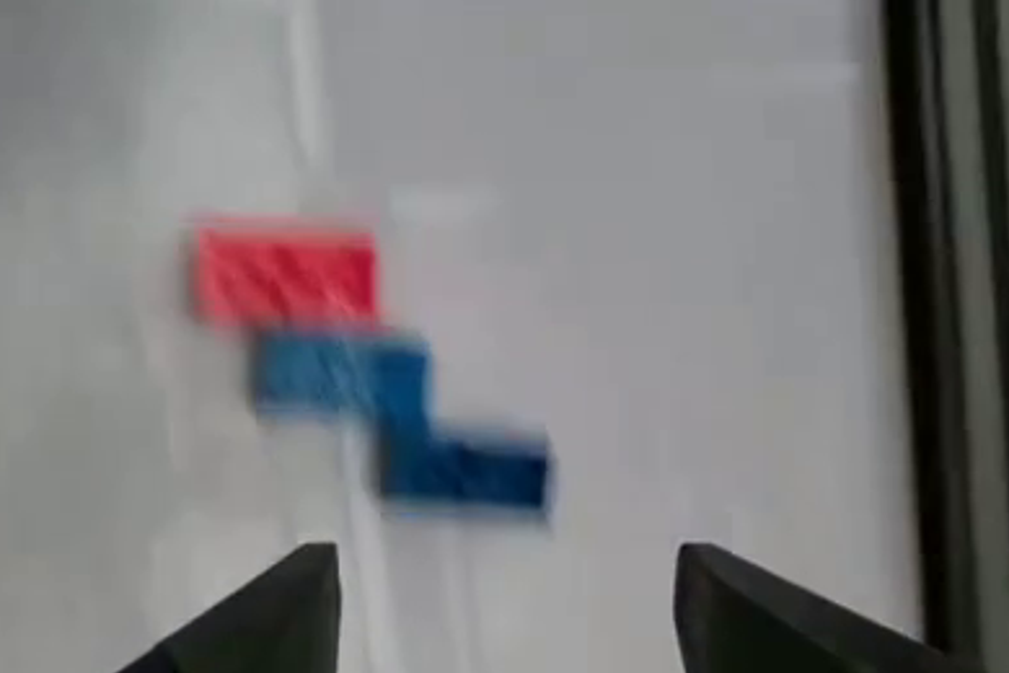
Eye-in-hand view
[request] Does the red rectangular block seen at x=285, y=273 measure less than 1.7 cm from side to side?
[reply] No
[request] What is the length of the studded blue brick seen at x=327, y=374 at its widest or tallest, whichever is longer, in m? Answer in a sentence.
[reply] The span of the studded blue brick seen at x=327, y=374 along its longest direction is 0.063 m.
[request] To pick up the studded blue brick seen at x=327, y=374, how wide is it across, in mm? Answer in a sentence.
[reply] The real width of the studded blue brick seen at x=327, y=374 is roughly 29 mm.
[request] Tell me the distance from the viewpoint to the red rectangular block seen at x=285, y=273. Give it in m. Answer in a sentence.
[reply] The estimated depth of the red rectangular block seen at x=285, y=273 from the camera is 0.299 m.
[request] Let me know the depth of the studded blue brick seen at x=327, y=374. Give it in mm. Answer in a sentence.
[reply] The studded blue brick seen at x=327, y=374 has a depth from the camera of 303 mm.
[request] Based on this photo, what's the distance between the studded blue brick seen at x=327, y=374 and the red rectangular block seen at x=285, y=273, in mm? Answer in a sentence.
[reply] As the crow flies, the studded blue brick seen at x=327, y=374 to the red rectangular block seen at x=285, y=273 is 38 mm.
